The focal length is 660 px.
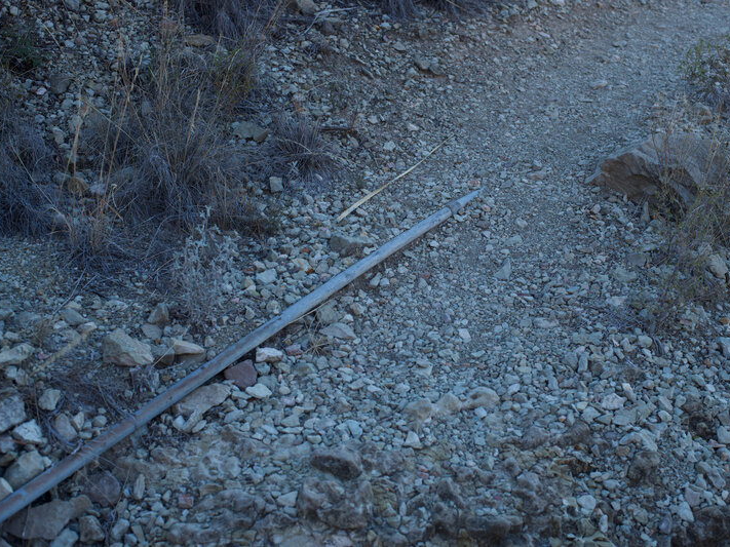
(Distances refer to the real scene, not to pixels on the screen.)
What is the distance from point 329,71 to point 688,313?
114 inches

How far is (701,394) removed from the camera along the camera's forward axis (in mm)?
2883

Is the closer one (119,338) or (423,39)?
(119,338)

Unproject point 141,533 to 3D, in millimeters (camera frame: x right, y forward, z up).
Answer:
(-763, 2276, -886)

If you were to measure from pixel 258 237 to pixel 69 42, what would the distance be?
1.94 metres

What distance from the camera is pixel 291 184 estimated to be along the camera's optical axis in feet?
12.8

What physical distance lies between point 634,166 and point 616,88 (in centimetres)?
147

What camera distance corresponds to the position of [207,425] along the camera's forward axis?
2.64 m

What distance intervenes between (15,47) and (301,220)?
2.03m

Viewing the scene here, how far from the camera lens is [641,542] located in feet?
7.90

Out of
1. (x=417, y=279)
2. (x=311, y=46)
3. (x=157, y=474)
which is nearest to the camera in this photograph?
(x=157, y=474)

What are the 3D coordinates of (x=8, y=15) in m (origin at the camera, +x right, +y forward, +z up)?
(-2.22, 4.18, 1.61)

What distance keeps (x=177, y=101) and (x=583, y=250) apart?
246cm

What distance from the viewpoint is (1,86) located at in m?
3.72

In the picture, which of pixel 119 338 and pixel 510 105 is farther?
pixel 510 105

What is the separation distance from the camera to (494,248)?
146 inches

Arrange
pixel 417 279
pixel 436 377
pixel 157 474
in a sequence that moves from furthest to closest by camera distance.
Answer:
pixel 417 279 > pixel 436 377 > pixel 157 474

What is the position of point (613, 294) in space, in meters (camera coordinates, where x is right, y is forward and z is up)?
(1.27, 3.35, -0.10)

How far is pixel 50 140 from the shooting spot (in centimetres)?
377

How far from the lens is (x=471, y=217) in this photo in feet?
12.9

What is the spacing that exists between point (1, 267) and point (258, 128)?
1.68 metres

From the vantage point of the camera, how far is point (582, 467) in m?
2.59
